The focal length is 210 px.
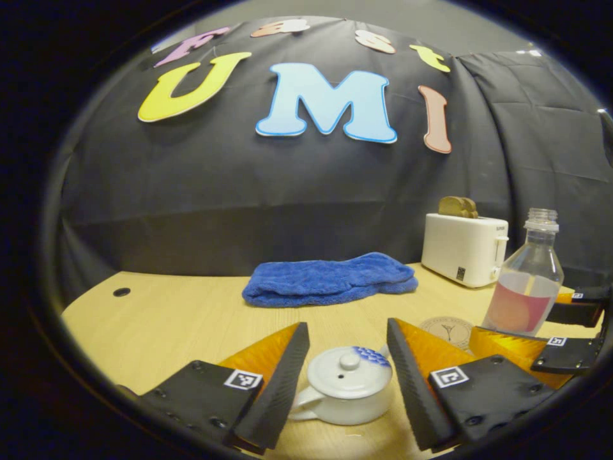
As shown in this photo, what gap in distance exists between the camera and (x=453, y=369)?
48 millimetres

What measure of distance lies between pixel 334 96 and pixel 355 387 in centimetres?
66.5

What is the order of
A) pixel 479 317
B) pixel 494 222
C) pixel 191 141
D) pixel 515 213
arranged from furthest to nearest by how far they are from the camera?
pixel 515 213 → pixel 191 141 → pixel 494 222 → pixel 479 317

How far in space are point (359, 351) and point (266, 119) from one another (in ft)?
1.851

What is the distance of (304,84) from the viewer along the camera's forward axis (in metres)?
0.452

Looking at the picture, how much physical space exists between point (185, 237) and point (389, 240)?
0.565 meters

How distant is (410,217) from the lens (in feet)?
1.773

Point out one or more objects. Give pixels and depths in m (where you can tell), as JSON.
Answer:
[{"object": "wooden table", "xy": [179, 319]}, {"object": "round coaster", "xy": [447, 329], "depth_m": 0.209}, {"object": "teapot", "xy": [345, 393]}, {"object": "folded blue towel", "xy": [329, 278], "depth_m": 0.410}]

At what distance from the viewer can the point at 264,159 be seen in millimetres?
473

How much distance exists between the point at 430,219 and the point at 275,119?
0.516 metres

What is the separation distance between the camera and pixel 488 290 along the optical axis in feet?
0.989

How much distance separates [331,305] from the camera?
1.152 ft

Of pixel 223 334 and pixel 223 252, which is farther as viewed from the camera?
pixel 223 252

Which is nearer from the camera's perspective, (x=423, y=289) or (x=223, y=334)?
(x=223, y=334)

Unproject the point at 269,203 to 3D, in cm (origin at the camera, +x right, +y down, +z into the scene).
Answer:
(-9.1, -7.3, 49.1)

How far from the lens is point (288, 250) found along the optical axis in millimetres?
518

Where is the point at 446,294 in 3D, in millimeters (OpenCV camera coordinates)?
(287, 155, 331)

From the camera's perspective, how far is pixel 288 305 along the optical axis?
348 millimetres
